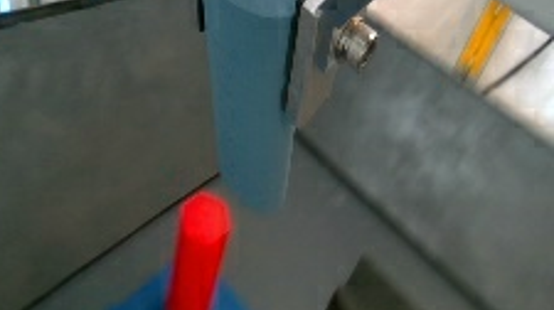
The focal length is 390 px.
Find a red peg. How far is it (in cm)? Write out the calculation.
Position in the image: (203, 264)
Edges: (175, 258), (221, 269)
Apparent span = sqrt((221 - 175)^2 + (269 - 258)^2) = 47 px
Real span: about 3.9 cm
Distance from the camera = focal length * real span / apparent span = 390 * 3.9 / 47 = 32.4 cm
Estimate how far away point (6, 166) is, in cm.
37.8
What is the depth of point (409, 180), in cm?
59.3
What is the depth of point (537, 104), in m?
0.622
